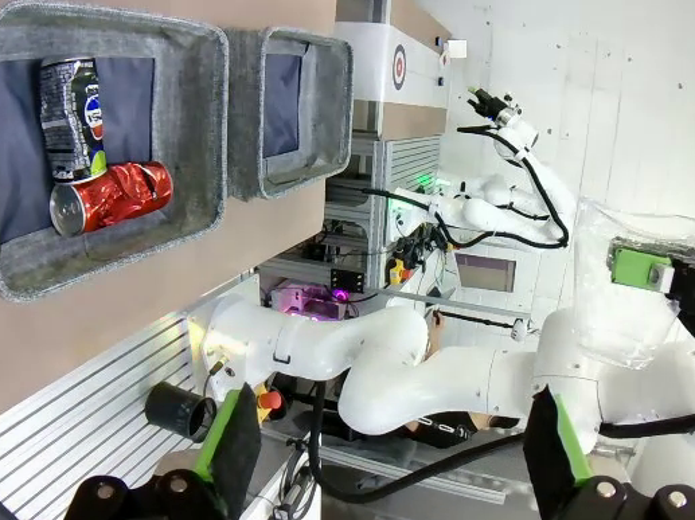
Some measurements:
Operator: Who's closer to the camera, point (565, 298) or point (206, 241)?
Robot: Point (206, 241)
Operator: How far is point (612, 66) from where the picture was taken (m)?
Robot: 2.77 meters
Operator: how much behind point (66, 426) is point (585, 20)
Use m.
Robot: 2.16 meters
